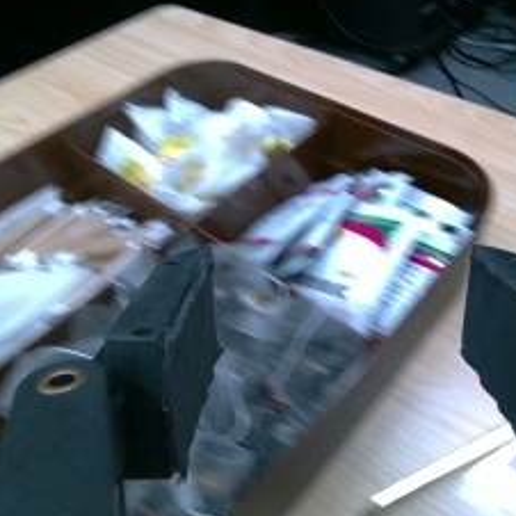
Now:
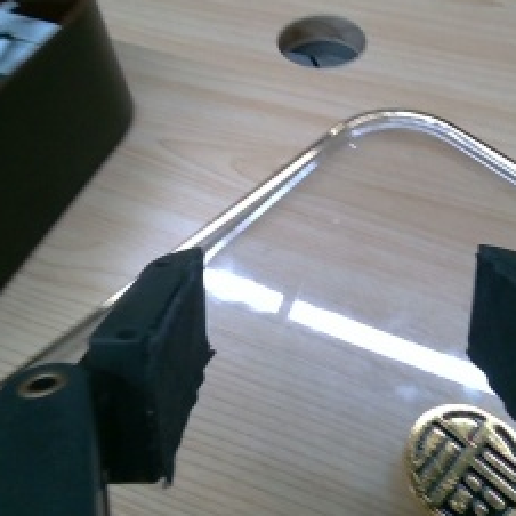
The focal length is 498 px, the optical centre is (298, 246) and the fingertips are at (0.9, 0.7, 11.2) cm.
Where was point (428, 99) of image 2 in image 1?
out of view
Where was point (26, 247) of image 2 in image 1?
[389, 372]
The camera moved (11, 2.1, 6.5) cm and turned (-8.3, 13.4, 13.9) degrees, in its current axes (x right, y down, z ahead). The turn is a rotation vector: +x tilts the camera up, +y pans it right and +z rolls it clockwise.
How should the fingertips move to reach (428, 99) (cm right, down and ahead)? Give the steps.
Same point in image 1: out of view, so can't triangulate
Estimated depth ≈ 25.2 cm
Right of the camera = (x − centre x) × depth ÷ focal length = (428 − 298) × 25.2 ÷ 498 = 6.6 cm
Down from the camera = (y − centre y) × depth ÷ focal length = (99 − 246) × 25.2 ÷ 498 = -7.4 cm
Offset = (right, down, depth) − fingertips = (6.6, -7.4, 25.2) − (0.9, 0.7, 11.2) = (5.7, -8.1, 14.0) cm
Between the fingers? no
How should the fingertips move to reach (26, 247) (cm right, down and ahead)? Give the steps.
Same point in image 1: (389, 372)
Lens distortion: small
With the camera's turn undone = (389, 372) rotated by (8.3, -13.4, -13.9) degrees = (290, 286)
Disparity in x = 290 − 26 = 264 px
Pixels from centre = 290 − 298 = -8 px
Depth = (focal length × move right − pixels from centre × move ahead) ÷ disparity = (498 × 11 − (-8) × 6.5) ÷ 264 = (5478 − (-52)) ÷ 264 = 5530 ÷ 264 = 20.9 cm
Right of the camera = (x − centre x) × depth ÷ focal length = (26 − 298) × 20.9 ÷ 498 = -11.4 cm
Down from the camera = (y − centre y) × depth ÷ focal length = (247 − 246) × 20.9 ÷ 498 = 0.0 cm
Offset = (right, down, depth) − fingertips = (-11.4, 0.0, 20.9) − (0.9, 0.7, 11.2) = (-12.3, -0.7, 9.7) cm
Between the fingers? no
